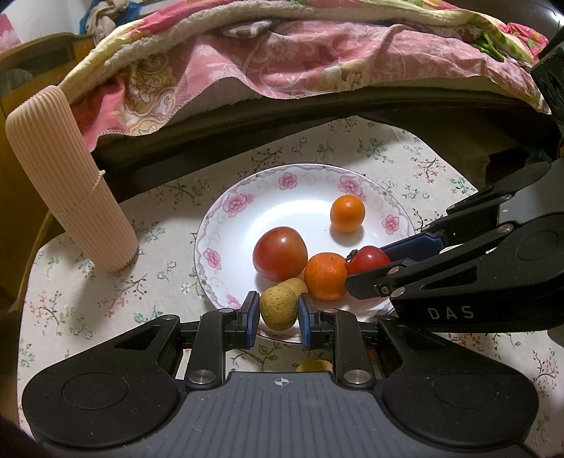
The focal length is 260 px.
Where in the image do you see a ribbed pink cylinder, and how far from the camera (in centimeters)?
(67, 180), 14.7 centimeters

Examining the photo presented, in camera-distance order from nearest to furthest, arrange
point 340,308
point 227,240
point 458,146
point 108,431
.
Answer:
point 108,431, point 340,308, point 227,240, point 458,146

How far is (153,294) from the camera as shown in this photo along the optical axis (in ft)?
0.706

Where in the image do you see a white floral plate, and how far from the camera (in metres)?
(247,208), 0.252 metres

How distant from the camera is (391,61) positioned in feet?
0.900

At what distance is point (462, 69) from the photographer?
0.999 ft

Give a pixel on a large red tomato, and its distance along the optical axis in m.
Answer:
(280, 253), 0.185 m

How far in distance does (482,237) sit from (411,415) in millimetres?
83

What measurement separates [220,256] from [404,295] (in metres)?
0.157

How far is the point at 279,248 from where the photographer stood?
0.185 m

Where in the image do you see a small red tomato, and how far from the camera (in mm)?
(368,259), 164 mm

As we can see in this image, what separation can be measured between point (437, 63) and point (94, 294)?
21.54 inches

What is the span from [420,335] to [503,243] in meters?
0.047

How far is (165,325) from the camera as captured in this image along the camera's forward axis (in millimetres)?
86

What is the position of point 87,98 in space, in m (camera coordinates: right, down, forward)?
(-0.211, -0.152, 0.199)

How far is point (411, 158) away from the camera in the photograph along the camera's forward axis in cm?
30.9

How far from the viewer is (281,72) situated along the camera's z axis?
249 mm

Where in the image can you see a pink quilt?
[300,53]

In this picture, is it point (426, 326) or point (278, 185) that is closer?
point (426, 326)

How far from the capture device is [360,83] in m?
0.265

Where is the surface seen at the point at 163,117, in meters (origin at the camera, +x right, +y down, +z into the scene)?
(-0.117, -0.120, 0.225)

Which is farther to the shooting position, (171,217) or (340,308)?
(171,217)
